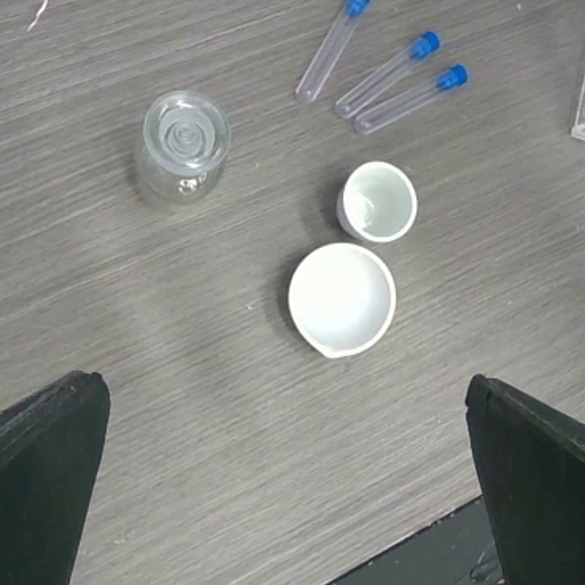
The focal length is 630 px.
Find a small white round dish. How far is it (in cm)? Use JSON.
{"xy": [342, 296], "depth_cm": 37.2}
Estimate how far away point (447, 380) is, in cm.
40.5
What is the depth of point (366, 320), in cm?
37.4
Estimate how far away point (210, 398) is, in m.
0.365
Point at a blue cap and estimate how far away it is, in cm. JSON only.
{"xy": [428, 42], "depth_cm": 39.4}
